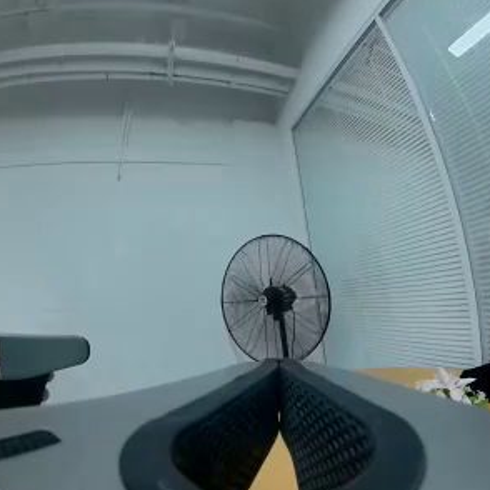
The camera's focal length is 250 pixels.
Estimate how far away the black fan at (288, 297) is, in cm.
147.7
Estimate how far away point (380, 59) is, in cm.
111.1
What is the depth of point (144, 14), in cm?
181.3
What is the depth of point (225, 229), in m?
1.911
